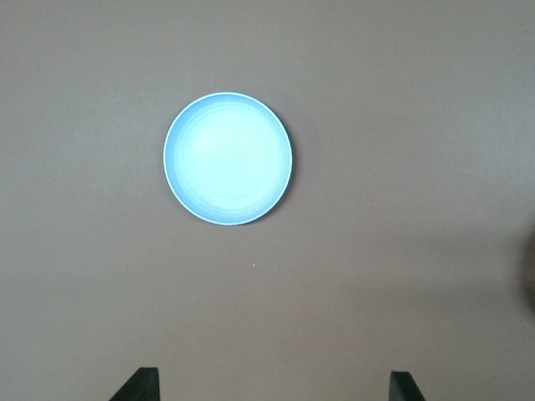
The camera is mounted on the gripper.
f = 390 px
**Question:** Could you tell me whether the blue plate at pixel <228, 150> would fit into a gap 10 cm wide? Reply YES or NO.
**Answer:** NO

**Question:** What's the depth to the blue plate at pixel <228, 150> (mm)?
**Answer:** 611 mm

